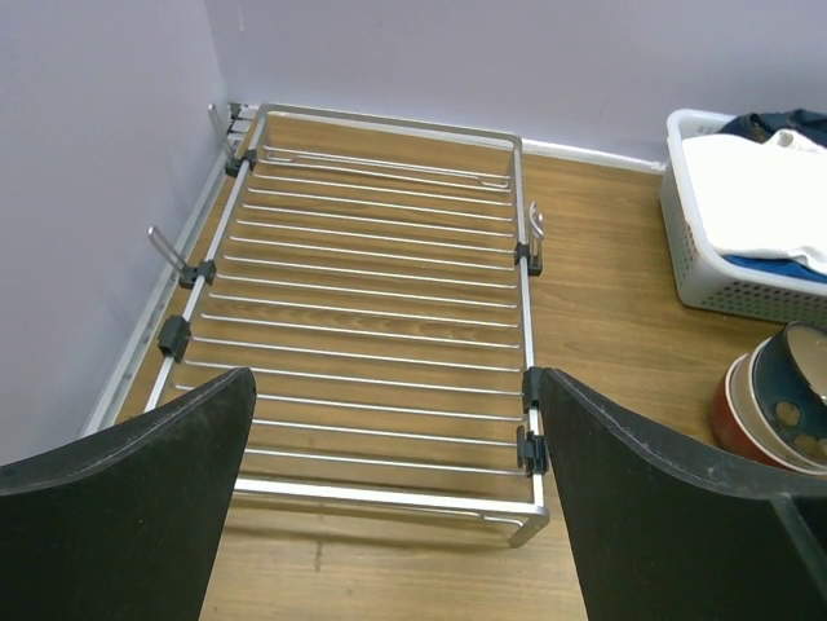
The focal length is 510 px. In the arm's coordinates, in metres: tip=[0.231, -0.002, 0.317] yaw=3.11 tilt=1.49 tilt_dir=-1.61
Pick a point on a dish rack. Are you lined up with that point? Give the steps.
Dish rack: pixel (366, 268)
Where the gripper would land, going straight down: (366, 562)
Gap right in the picture ≈ -0.017 m
Gap up in the picture ≈ 0.297 m
Picture right, in the arm's axes = (cos(yaw), sin(yaw)) = (cos(3.11), sin(3.11)) = (-1.000, 0.032)
Picture up, in the arm's axes = (-sin(yaw), cos(yaw)) = (-0.032, -1.000)
Move = gap right * picture right + gap up * picture up = -0.017 * (-1.000, 0.032) + 0.297 * (-0.032, -1.000) = (0.007, -0.298) m
Target = tip + move = (0.231, -0.002) + (0.007, -0.298) = (0.238, -0.300) m
Length of the move = sqrt(0.007^2 + (-0.298)^2) = 0.298 m
Lined up (within 0.02 m)? 0.298 >= 0.02, so no
